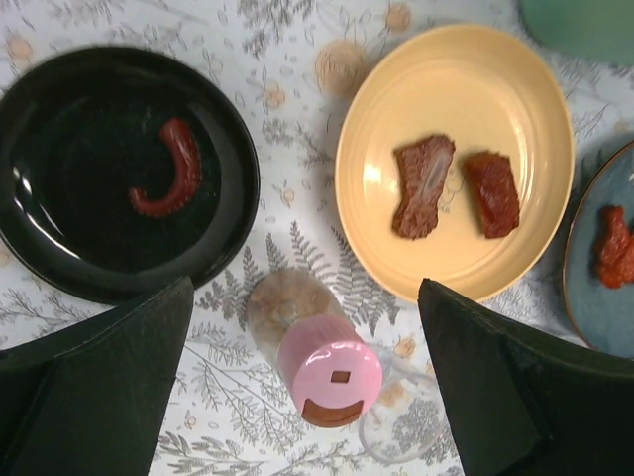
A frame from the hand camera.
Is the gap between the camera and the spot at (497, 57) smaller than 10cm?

nope

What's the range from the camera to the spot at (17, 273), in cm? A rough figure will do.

23cm

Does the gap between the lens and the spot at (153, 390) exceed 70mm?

yep

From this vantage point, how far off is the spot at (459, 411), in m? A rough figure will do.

0.11m

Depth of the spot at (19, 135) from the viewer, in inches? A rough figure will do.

8in

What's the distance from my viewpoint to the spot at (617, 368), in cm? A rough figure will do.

7cm

